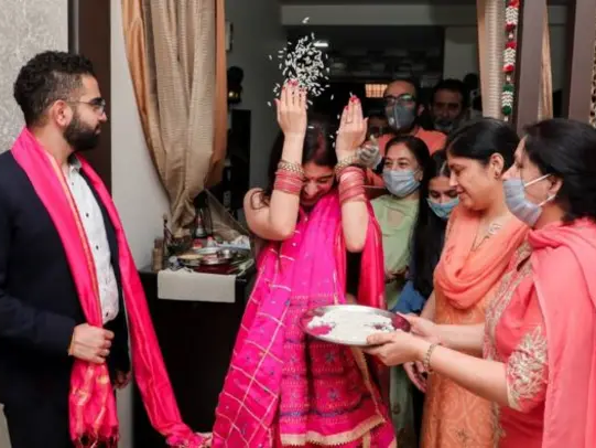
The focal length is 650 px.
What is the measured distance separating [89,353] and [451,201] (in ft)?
4.42

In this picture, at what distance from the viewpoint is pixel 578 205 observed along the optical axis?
4.39 feet

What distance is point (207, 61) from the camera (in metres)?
2.89

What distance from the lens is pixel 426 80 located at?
9.47 metres

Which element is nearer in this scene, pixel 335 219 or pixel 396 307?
pixel 335 219

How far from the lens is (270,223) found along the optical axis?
1.73 m

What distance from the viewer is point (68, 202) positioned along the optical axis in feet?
5.36

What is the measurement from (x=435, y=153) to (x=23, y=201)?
147 cm

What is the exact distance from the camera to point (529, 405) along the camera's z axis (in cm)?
132

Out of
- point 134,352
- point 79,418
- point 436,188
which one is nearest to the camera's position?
point 79,418

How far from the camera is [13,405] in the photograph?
1.61 metres

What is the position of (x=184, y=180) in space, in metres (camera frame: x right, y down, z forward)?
(-0.53, -0.20, 3.00)

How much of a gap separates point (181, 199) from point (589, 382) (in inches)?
83.0

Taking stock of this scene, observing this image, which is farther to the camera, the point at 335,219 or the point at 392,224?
the point at 392,224

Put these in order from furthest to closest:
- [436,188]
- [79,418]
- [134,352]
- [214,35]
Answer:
[214,35] > [436,188] > [134,352] > [79,418]

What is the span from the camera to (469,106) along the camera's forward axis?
458 centimetres

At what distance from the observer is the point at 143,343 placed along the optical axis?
191 cm

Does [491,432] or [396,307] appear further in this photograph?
[396,307]

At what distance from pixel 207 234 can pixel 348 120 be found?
153cm

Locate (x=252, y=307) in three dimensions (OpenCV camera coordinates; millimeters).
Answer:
(-128, 236, 1834)

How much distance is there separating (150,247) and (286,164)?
1.43m

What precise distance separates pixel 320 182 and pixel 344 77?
7731 millimetres

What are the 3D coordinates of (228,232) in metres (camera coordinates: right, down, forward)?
(-0.35, 0.04, 3.21)
